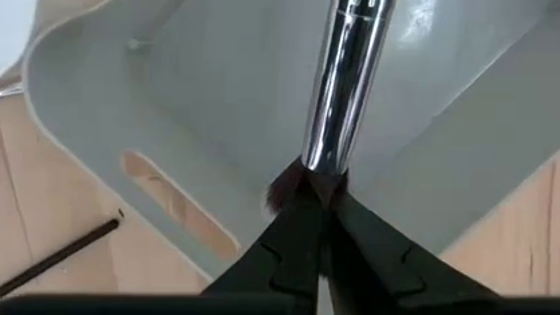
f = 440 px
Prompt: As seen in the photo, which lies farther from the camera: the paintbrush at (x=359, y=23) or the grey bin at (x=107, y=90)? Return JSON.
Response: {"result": "grey bin"}

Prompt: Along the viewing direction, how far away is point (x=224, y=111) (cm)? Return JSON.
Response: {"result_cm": 21.0}

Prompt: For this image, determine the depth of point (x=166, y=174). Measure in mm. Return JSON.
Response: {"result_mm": 168}

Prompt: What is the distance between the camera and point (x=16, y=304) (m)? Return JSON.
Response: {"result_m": 0.036}

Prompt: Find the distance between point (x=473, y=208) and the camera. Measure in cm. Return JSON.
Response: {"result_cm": 14.4}

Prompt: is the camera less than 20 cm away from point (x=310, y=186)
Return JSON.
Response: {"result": true}

